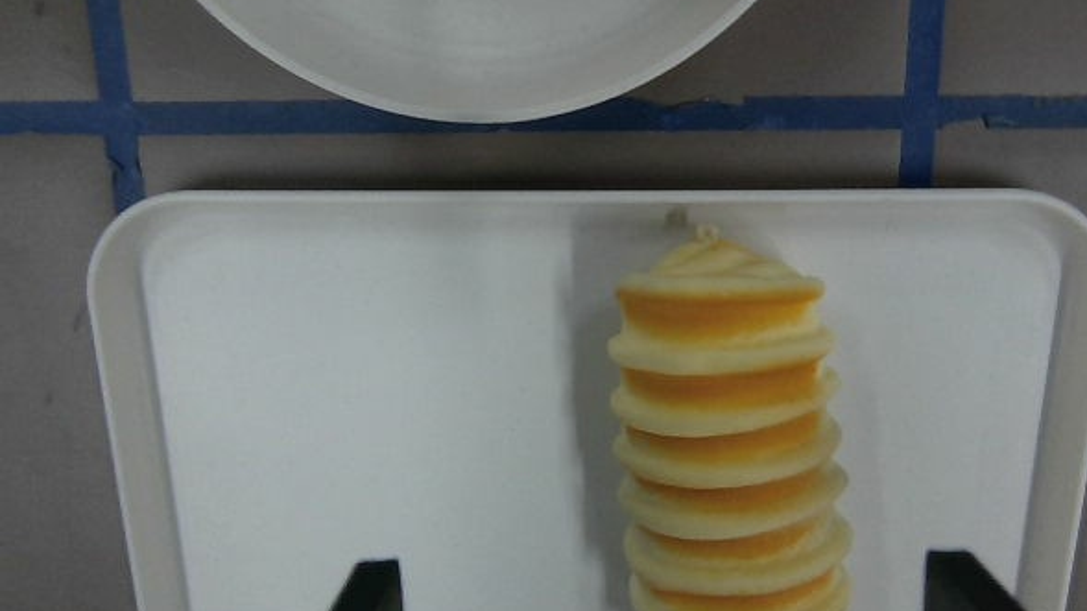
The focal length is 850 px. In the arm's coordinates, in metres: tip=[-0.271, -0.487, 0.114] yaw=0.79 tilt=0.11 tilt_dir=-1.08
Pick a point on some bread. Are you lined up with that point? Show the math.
Bread: pixel (724, 469)
Going straight down, the gripper lands at: (648, 422)
Gap right in the image ≈ 0.020 m
Gap up in the image ≈ -0.012 m
Image right, in the arm's axes = (cos(yaw), sin(yaw)) = (cos(0.79), sin(0.79)) = (0.704, 0.710)
Image up, in the arm's axes = (-sin(yaw), cos(yaw)) = (-0.710, 0.704)
Move = gap right · image right + gap up · image up = 0.020 · (0.704, 0.710) + (-0.012) · (-0.710, 0.704) = (0.023, 0.006) m
New position = tip + move = (-0.271, -0.487) + (0.023, 0.006) = (-0.248, -0.481) m
Length of the move = √(0.023² + 0.006²) = 0.024 m
Lined up (within 0.02 m)? 0.024 ≥ 0.02, so no
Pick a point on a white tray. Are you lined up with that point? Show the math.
White tray: pixel (371, 379)
Going straight down, the gripper lands at: (648, 422)
Gap right in the image ≈ -0.088 m
Gap up in the image ≈ 0.000 m
Image right, in the arm's axes = (cos(yaw), sin(yaw)) = (cos(0.79), sin(0.79)) = (0.704, 0.710)
Image up, in the arm's axes = (-sin(yaw), cos(yaw)) = (-0.710, 0.704)
Move = gap right · image right + gap up · image up = -0.088 · (0.704, 0.710) + 0.000 · (-0.710, 0.704) = (-0.062, -0.062) m
New position = tip + move = (-0.271, -0.487) + (-0.062, -0.062) = (-0.333, -0.549) m
Length of the move = √((-0.062)² + (-0.062)²) = 0.088 m
Lined up (within 0.02 m)? 0.088 ≥ 0.02, so no
